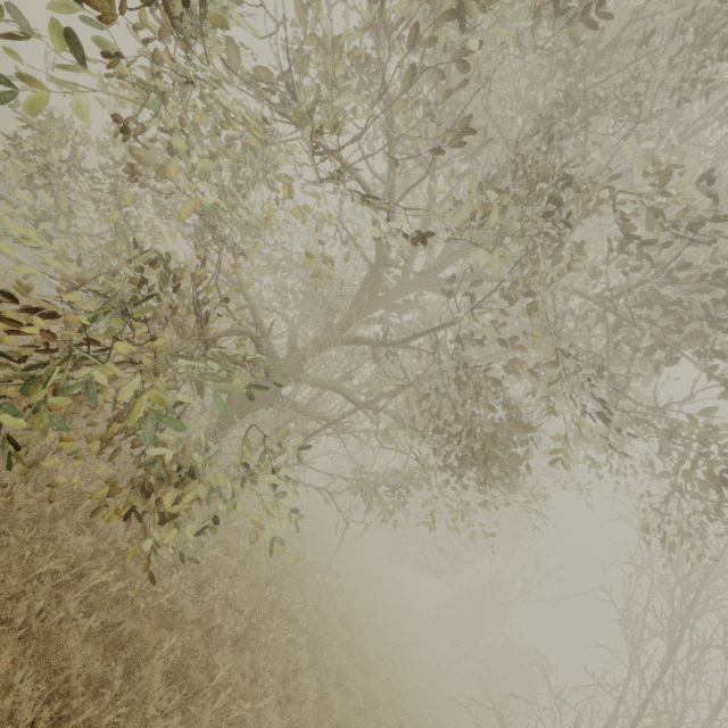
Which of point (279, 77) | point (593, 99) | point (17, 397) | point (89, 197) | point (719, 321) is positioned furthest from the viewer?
point (89, 197)

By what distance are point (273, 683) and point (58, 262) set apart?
23.1 feet

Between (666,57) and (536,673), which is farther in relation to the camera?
(536,673)

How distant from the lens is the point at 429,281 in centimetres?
807

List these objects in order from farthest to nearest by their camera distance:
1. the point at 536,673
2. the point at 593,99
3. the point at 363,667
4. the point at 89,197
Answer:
the point at 536,673 → the point at 363,667 → the point at 89,197 → the point at 593,99

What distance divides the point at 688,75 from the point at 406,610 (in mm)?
31466

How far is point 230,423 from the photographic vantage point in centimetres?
744

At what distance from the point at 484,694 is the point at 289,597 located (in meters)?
21.7

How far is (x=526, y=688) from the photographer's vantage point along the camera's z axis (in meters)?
23.0

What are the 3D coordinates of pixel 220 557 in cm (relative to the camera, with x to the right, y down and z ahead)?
(-332, 447, 840)

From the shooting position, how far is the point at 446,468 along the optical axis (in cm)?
686

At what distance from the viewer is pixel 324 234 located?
10250mm

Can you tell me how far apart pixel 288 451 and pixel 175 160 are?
296 centimetres

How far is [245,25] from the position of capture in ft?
10.9

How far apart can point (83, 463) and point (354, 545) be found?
20.5m

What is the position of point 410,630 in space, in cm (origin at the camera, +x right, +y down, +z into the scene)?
(263, 1522, 2077)

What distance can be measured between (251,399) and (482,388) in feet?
11.8

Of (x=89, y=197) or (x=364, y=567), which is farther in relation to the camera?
(x=364, y=567)

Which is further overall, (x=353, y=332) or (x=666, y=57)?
(x=353, y=332)

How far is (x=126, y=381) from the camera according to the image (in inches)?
112

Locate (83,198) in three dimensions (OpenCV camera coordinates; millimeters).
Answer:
(-5076, -2996, 6590)

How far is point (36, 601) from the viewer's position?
405 cm

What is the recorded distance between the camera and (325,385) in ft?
26.1
